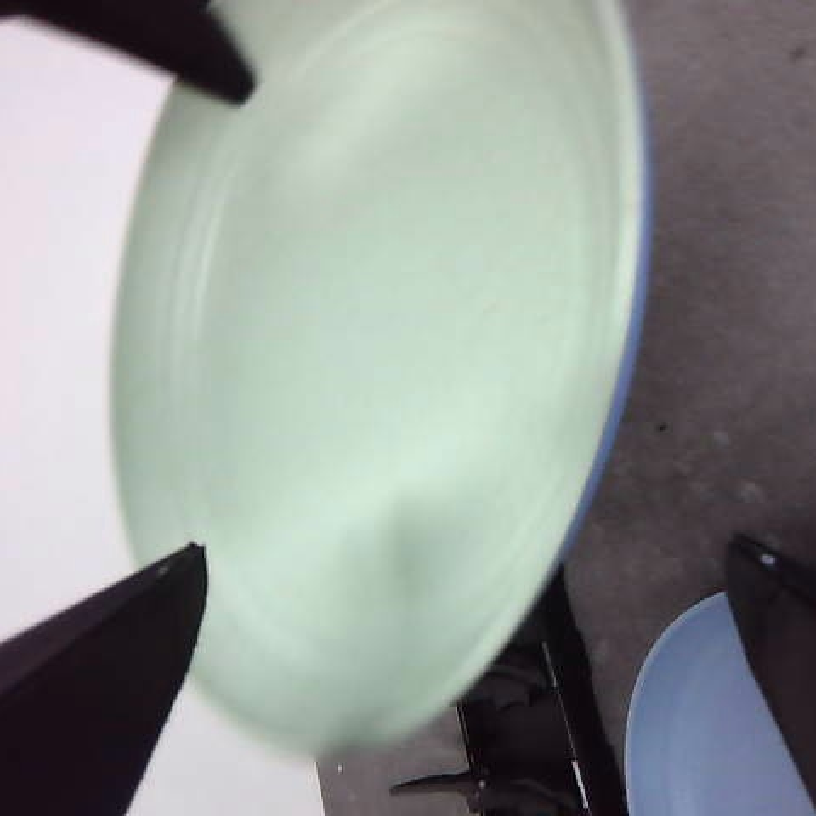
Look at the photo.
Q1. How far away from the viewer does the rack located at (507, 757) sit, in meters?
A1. ~0.440 m.

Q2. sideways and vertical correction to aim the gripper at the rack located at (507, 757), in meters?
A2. Right by 0.022 m; down by 0.268 m.

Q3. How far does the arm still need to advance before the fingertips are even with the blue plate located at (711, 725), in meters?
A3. ~0.163 m.

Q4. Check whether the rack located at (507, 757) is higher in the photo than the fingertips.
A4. No.

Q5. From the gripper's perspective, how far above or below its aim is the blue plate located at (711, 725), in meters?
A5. Down by 0.184 m.

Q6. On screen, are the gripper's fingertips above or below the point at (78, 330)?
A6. Below.

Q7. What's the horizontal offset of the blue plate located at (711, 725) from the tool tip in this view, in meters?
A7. Right by 0.109 m.

